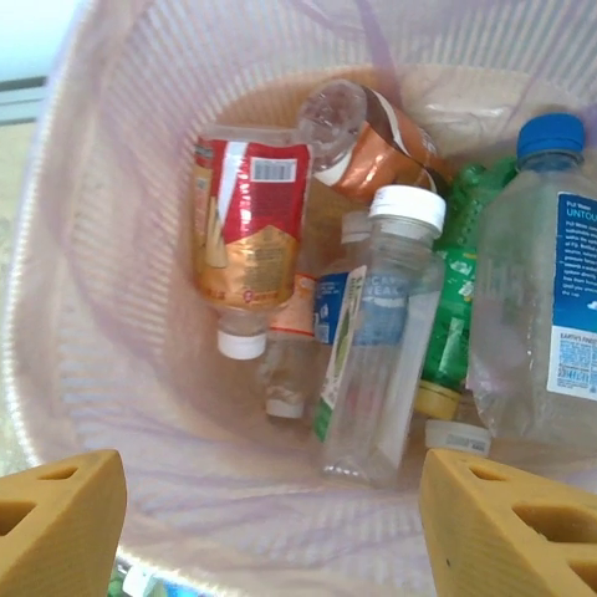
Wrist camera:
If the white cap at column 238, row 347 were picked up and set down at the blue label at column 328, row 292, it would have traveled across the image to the right.
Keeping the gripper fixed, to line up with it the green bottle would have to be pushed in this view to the left.
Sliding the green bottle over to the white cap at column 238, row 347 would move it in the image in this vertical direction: down.
